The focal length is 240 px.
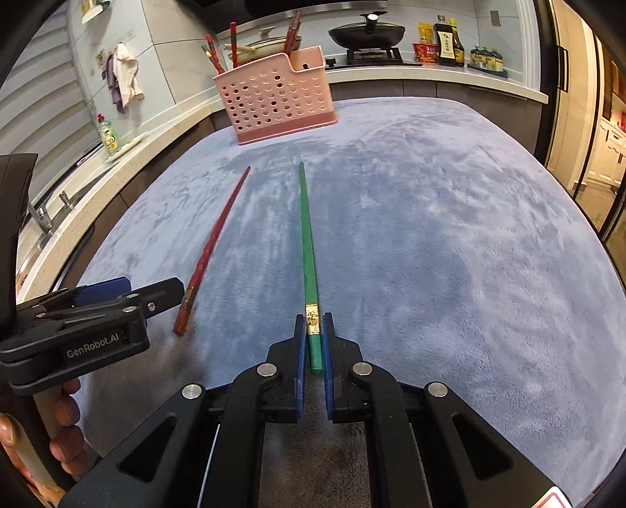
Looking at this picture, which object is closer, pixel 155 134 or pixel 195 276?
pixel 195 276

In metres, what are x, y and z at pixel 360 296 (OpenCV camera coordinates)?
(0.027, 0.020, 0.142)

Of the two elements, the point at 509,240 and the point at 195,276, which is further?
the point at 195,276

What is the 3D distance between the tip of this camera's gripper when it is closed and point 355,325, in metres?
0.02

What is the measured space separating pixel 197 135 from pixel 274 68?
1.660 ft

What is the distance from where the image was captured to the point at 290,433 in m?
0.10

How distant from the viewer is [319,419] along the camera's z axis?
0.10 m

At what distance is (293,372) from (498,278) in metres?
0.14

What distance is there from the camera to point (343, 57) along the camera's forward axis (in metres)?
0.91

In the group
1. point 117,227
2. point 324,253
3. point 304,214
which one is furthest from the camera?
point 117,227

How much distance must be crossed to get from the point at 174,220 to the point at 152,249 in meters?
0.05

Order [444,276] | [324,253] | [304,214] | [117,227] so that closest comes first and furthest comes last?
[444,276]
[324,253]
[304,214]
[117,227]

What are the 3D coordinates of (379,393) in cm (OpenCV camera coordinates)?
(2.0, 4.0, 6.5)

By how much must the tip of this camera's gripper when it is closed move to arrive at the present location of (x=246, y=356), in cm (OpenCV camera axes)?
(-4.1, 1.9, 0.2)

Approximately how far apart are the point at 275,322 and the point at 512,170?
29.1cm

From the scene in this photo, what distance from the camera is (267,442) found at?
0.10m

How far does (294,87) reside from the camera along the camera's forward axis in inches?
12.17

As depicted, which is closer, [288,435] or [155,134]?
[288,435]

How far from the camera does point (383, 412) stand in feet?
0.19

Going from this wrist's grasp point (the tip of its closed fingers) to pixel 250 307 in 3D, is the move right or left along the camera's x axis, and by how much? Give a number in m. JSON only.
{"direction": "left", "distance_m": 0.043}

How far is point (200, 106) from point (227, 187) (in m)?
0.74

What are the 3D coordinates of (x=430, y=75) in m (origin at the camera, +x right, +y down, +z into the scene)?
(0.370, -0.599, 0.533)

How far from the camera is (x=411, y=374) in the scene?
104 mm

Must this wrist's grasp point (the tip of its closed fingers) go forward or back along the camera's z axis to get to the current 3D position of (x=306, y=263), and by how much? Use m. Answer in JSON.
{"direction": "forward", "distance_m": 0.028}

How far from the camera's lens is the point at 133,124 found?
0.71 metres

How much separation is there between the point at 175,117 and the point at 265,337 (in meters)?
0.97

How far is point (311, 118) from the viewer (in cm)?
35.3
